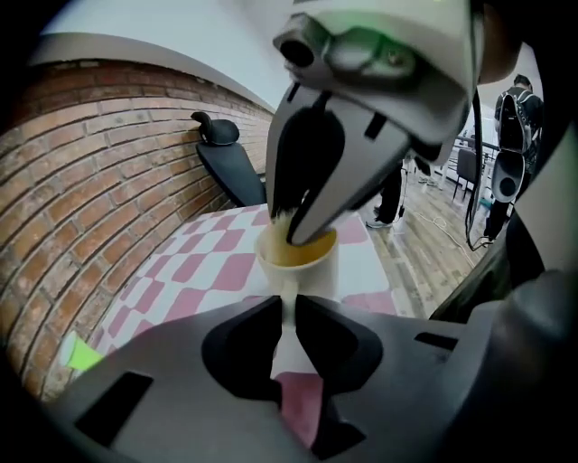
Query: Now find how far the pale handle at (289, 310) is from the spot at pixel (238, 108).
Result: About 143.6 cm.
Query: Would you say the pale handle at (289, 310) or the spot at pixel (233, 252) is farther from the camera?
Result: The spot at pixel (233, 252).
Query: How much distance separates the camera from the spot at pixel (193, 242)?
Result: About 35.0 cm.
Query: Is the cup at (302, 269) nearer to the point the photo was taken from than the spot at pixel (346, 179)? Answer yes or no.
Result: No.
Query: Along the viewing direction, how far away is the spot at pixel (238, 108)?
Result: About 90.2 cm.
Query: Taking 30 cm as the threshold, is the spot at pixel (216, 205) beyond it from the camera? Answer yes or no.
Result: Yes.
